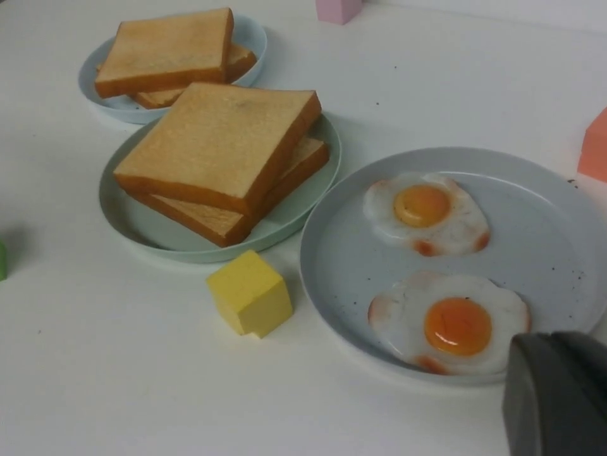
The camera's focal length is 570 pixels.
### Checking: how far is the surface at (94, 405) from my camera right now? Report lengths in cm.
33.6 centimetres

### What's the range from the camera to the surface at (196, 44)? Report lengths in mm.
549 millimetres

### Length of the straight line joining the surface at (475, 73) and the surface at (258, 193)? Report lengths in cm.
24.8 centimetres

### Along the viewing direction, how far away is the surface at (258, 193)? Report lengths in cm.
39.2 centimetres

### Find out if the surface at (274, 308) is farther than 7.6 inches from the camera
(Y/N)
Y

